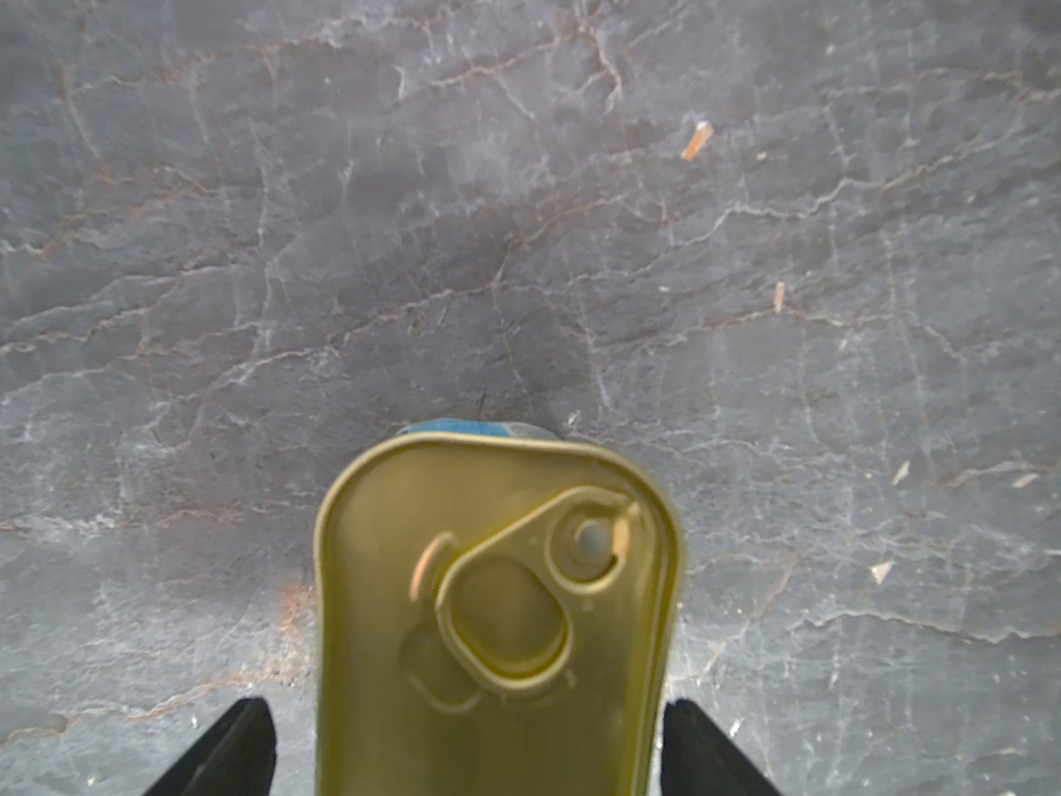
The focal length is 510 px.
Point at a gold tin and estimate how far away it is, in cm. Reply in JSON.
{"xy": [499, 549], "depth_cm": 7.5}
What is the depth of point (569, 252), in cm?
12.0
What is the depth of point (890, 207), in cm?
12.1
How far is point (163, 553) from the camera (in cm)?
12.5
